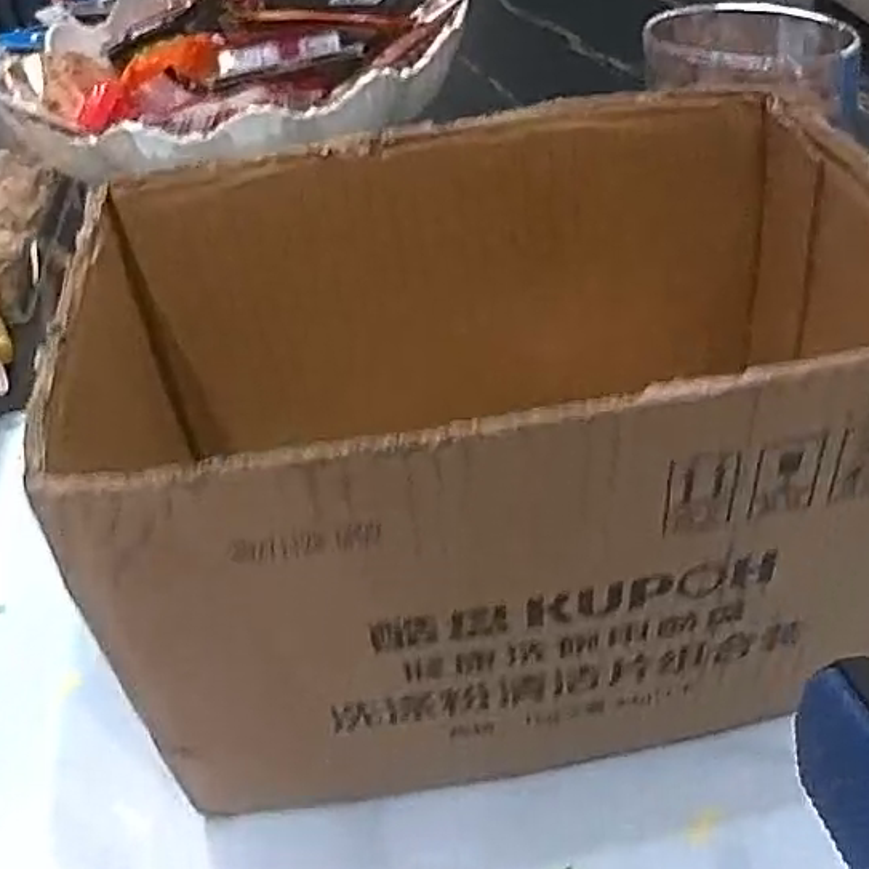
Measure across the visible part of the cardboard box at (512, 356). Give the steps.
True size ≈ 20.3 cm
Edge pixels: (471, 120), (584, 760)
Apparent size = √((584 − 471)² + (760 − 120)²) = 650 px
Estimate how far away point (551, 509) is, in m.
0.21
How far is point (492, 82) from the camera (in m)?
0.72
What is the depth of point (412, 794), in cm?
28.9
